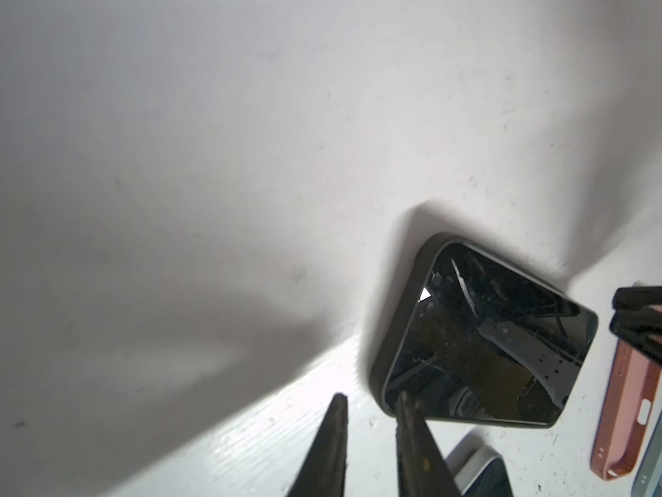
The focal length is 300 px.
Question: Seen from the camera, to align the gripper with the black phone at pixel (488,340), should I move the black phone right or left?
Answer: left

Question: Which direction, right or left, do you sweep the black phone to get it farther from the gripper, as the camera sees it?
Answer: right

